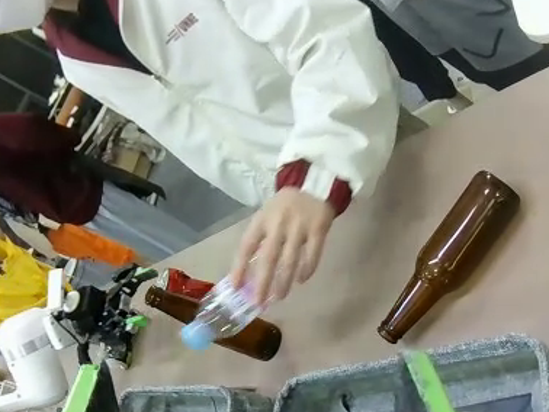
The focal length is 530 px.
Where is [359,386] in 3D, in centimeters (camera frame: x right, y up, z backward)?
(8.6, -17.9, -50.0)

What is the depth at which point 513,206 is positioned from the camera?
1.605 feet

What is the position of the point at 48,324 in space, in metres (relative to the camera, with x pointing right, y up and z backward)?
(-0.387, -0.202, -0.834)

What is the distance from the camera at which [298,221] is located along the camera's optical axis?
54.6 centimetres

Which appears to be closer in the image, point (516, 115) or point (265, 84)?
point (516, 115)

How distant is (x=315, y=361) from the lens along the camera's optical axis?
24.71 inches

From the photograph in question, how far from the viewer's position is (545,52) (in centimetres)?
112.0

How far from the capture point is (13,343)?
841mm

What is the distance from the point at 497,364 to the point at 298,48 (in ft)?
1.371

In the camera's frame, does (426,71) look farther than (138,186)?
No

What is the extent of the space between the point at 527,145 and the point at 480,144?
6.7cm

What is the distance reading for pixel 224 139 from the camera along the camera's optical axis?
0.823 meters

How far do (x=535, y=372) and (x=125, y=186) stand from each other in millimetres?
2043

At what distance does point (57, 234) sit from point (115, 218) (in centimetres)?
70.8

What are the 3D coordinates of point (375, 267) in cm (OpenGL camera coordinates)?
(12.2, -7.4, -62.7)

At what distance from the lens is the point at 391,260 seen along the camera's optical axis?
61.0 centimetres

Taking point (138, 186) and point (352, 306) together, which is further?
point (138, 186)

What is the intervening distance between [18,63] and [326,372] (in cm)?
546.1

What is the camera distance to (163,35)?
0.678 meters

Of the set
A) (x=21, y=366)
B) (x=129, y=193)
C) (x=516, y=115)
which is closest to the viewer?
(x=516, y=115)

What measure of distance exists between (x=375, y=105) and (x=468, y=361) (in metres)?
0.311

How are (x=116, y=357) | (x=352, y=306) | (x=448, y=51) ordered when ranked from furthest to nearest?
1. (x=448, y=51)
2. (x=116, y=357)
3. (x=352, y=306)

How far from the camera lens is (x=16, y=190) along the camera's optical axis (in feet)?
6.185
